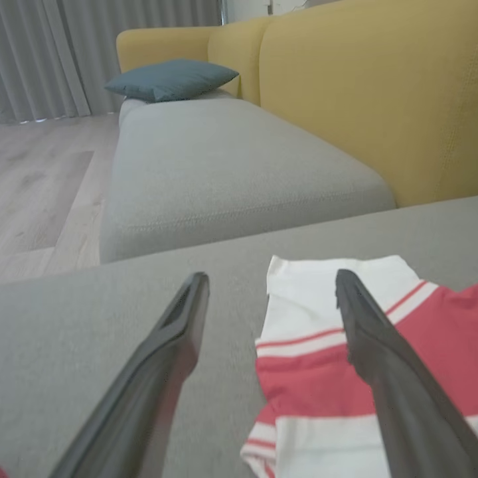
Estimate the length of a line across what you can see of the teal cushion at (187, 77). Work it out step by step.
Real span ≈ 62.6 cm
Edge pixels: (108, 89), (235, 71)
Span in the image = √((235 - 108)² + (89 - 71)²) = 128 px
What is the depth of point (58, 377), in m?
0.22
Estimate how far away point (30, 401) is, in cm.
20.9
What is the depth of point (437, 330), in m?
0.24
